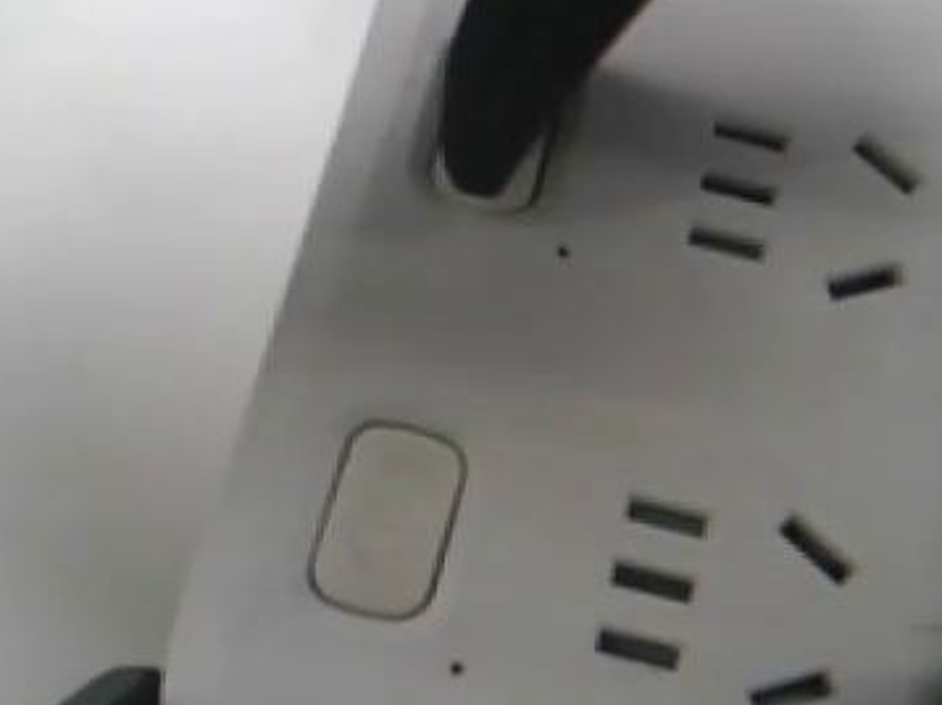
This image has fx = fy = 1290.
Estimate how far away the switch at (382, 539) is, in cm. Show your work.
Physical size ≈ 1.7 cm
Opposite edges: (363, 611), (412, 428)
Size in pixels = √((412 − 363)² + (611 − 428)²) = 189 px
Depth = focal length × physical size ÷ size in pixels = 1290 × 1.7 ÷ 189 = 11.6 cm
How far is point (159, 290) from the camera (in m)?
0.152
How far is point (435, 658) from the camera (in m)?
0.108
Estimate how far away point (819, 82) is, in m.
0.129
